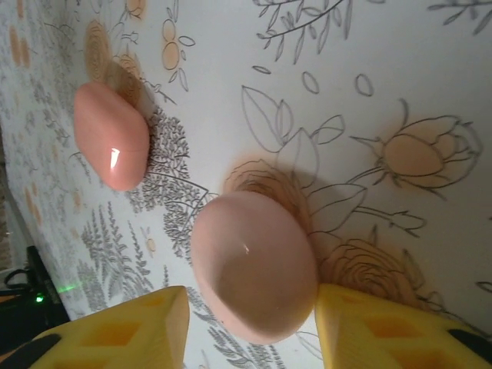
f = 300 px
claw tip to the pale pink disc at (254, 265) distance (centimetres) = 1.6
